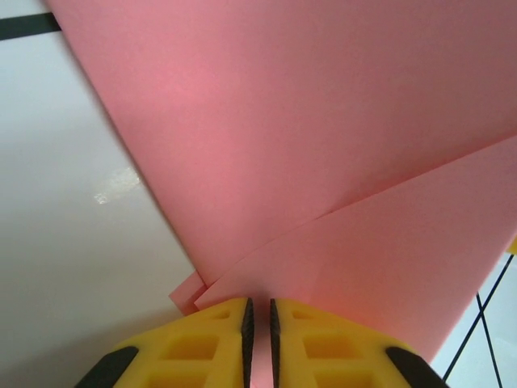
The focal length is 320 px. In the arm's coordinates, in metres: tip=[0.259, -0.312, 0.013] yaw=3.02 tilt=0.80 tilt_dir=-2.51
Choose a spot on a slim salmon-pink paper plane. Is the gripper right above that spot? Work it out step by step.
Slim salmon-pink paper plane: at (321, 147)
Spot straight below the gripper: (256, 310)
Gap right in the image ≈ 0.014 m
Gap up in the image ≈ 0.049 m
Image right, in the arm's axes = (cos(yaw), sin(yaw)) = (cos(3.02), sin(3.02)) = (-0.993, 0.121)
Image up, in the arm's axes = (-sin(yaw), cos(yaw)) = (-0.121, -0.993)
Move = gap right × image right + gap up × image up = 0.014 × (-0.993, 0.121) + 0.049 × (-0.121, -0.993) = (-0.020, -0.047) m
Target = tip + move = (0.259, -0.312) + (-0.020, -0.047) = (0.239, -0.359) m
Distance to move = √((-0.020)² + (-0.047)²) = 0.051 m
Lined up (within 0.02 m)? 0.051 ≥ 0.02, so no
